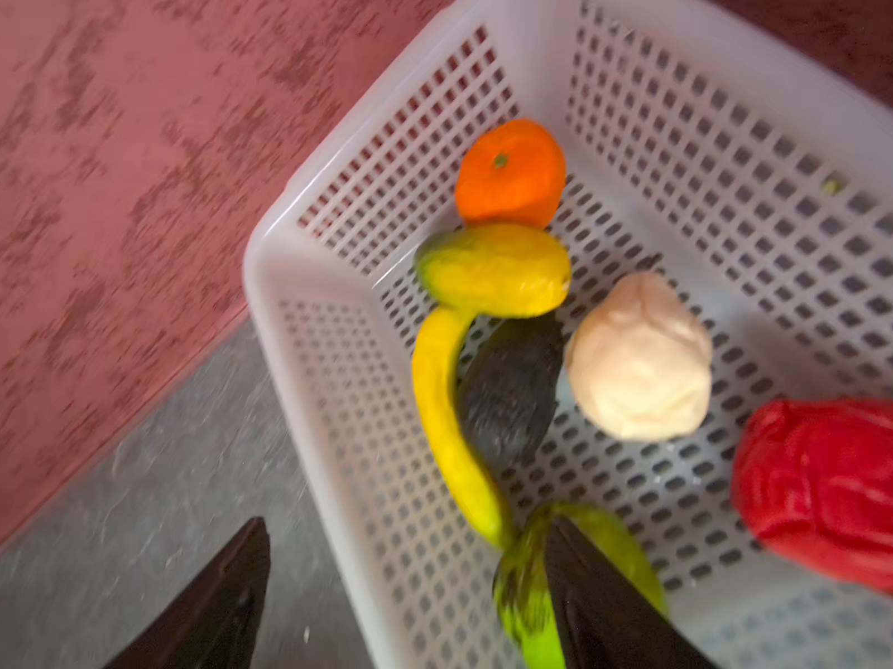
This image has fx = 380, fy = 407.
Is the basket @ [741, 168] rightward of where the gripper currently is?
Yes

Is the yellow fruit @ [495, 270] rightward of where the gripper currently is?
Yes

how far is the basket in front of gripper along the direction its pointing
About 0.114 m

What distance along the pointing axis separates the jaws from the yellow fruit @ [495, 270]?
About 0.138 m

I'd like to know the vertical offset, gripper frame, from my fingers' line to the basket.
0.071 m up

